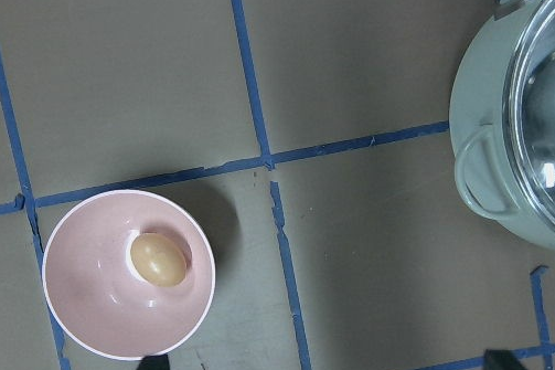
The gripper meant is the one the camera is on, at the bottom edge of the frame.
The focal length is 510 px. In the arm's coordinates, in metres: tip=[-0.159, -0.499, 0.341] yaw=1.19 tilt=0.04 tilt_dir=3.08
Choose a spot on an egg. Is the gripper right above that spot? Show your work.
Egg: pixel (158, 257)
Spot straight below the gripper: (300, 217)
Gap right in the image ≈ -0.132 m
Gap up in the image ≈ -0.031 m
Image right, in the arm's axes = (cos(yaw), sin(yaw)) = (cos(1.19), sin(1.19)) = (0.372, 0.928)
Image up, in the arm's axes = (-sin(yaw), cos(yaw)) = (-0.928, 0.372)
Move = gap right · image right + gap up · image up = -0.132 · (0.372, 0.928) + (-0.031) · (-0.928, 0.372) = (-0.020, -0.134) m
New position = tip + move = (-0.159, -0.499) + (-0.020, -0.134) = (-0.179, -0.633) m
Length of the move = √((-0.020)² + (-0.134)²) = 0.135 m
Lined up (within 0.02 m)? 0.135 ≥ 0.02, so no
